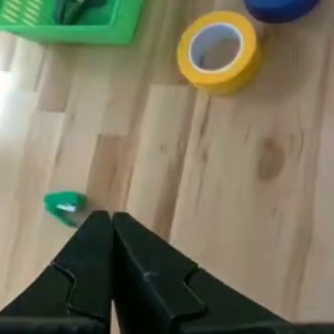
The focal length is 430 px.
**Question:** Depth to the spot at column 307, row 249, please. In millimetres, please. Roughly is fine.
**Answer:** 320

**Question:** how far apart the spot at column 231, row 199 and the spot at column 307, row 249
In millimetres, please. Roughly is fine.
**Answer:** 61

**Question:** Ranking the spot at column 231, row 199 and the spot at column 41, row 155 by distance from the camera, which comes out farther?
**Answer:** spot at column 41, row 155

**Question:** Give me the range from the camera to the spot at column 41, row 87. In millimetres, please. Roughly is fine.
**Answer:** 441

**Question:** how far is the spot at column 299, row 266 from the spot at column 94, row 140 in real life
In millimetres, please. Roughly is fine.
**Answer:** 201

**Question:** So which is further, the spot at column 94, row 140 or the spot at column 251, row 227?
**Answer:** spot at column 94, row 140

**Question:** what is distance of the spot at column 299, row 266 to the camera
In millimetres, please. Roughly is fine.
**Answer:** 320

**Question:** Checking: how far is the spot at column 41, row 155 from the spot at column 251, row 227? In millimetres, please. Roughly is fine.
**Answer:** 214

